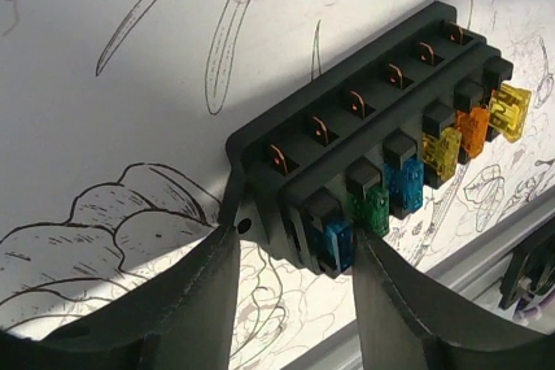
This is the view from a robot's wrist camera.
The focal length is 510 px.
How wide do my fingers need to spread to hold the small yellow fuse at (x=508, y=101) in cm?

1.3 cm

